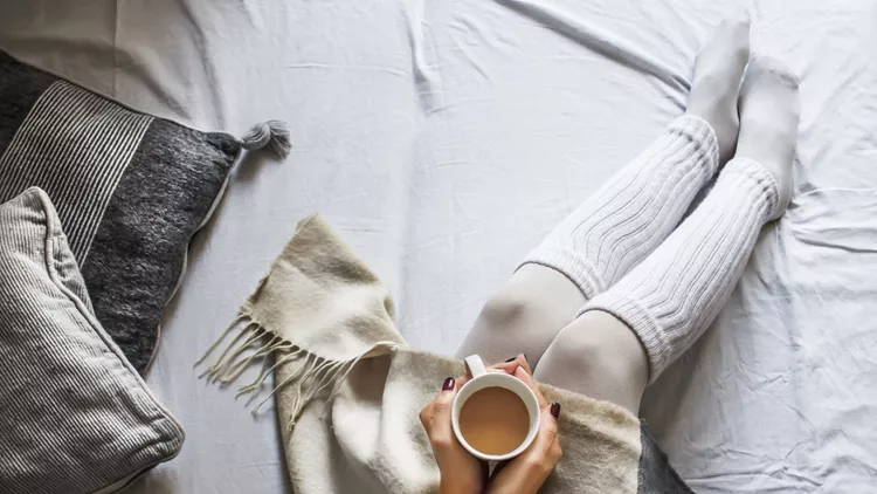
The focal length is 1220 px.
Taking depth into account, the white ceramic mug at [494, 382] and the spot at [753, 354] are 0.4 metres apart.
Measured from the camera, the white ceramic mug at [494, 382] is 1.3 metres away.
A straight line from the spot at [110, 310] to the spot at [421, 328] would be 0.4 metres long.
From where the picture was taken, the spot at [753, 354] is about 1.5 metres away.
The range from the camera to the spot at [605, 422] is 1.3 metres.
